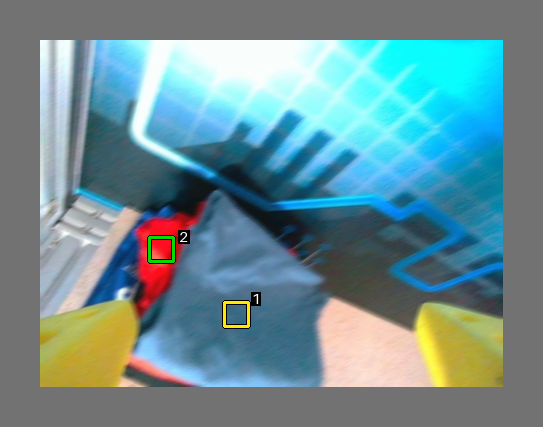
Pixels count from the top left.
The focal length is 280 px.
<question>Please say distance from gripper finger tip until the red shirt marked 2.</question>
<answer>Roughly 24.3 centimeters</answer>
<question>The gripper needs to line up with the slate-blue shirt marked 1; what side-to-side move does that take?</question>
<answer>4.2 centimeters left</answer>
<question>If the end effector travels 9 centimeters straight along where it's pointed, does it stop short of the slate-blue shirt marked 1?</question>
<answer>Yes</answer>
